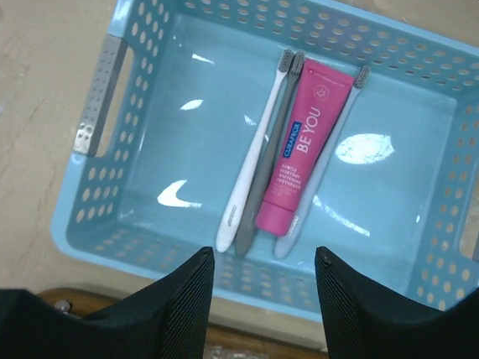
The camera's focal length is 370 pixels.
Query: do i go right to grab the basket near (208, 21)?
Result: No
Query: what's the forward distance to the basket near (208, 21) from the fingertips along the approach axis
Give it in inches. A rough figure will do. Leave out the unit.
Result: 9
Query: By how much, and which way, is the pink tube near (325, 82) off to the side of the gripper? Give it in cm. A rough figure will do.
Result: 5 right
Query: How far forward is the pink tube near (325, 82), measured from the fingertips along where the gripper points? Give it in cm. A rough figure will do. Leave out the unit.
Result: 19
